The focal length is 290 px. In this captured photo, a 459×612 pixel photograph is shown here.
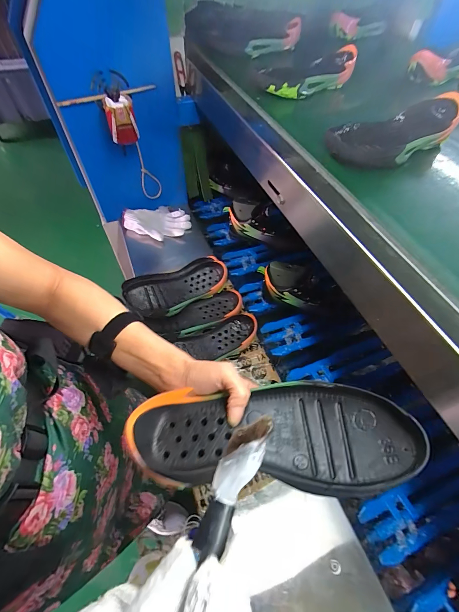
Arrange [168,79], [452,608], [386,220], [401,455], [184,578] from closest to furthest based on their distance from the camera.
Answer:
[184,578], [401,455], [386,220], [452,608], [168,79]

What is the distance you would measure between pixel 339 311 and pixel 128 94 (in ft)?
2.405

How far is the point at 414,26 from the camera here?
82.7cm

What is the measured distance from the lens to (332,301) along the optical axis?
715 mm

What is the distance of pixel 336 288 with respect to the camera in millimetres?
695

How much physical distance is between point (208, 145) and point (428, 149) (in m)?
0.616

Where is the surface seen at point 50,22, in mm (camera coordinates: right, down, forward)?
(-474, -751, 773)

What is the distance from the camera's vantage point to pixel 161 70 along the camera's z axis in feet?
2.323

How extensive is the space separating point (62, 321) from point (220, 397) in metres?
0.226

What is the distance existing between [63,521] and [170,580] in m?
0.255

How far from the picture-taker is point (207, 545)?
0.159 m

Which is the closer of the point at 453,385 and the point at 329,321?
the point at 453,385

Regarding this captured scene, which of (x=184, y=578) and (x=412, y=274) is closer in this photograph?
(x=184, y=578)

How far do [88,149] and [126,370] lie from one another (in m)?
0.708

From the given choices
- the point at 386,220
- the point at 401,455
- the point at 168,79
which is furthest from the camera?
the point at 168,79

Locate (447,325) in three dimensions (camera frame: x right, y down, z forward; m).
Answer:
(0.220, 0.020, 0.294)

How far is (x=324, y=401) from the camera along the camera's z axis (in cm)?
28.8

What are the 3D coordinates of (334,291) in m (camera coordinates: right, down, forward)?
(0.251, -0.035, 0.698)

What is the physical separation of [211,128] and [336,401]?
80.9 cm

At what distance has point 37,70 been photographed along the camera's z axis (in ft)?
2.152

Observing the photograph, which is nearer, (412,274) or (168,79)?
(412,274)

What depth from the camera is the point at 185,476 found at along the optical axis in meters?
0.255

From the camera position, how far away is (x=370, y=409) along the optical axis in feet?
0.871
